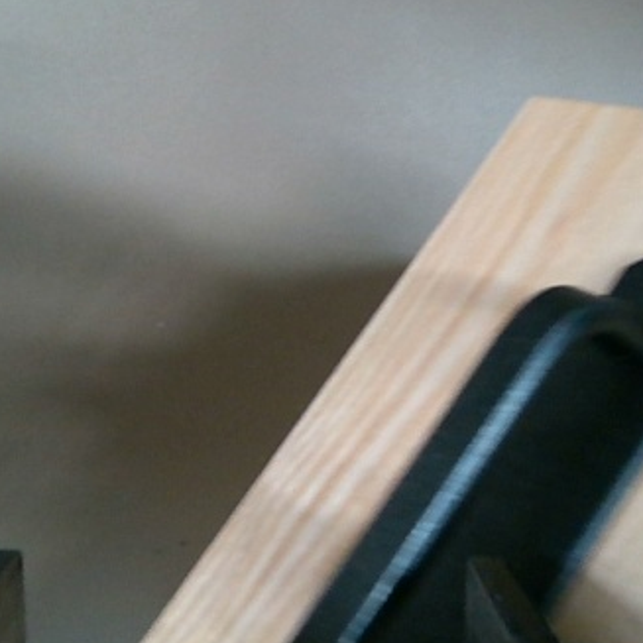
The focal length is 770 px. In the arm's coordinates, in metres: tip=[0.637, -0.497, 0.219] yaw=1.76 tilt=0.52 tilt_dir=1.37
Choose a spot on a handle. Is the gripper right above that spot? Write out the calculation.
Handle: at (512, 486)
Going straight down, the gripper lands at: (46, 257)
Error right in the image ≈ 0.049 m
Error up in the image ≈ 0.011 m (measured parallel to the ground, though from here the point appears below the landing spot)
Image right, in the arm's axes = (cos(yaw), sin(yaw)) = (cos(1.76), sin(1.76)) = (-0.188, 0.982)
Image up, in the arm's axes = (-sin(yaw), cos(yaw)) = (-0.982, -0.188)
Move = error right × image right + error up × image up = 0.049 × (-0.188, 0.982) + 0.011 × (-0.982, -0.188) = (-0.020, 0.046) m
Target = tip + move = (0.637, -0.497) + (-0.020, 0.046) = (0.617, -0.451) m
Distance to move = √((-0.020)² + 0.046²) = 0.050 m
Lined up (within 0.02 m)? 0.050 ≥ 0.02, so no
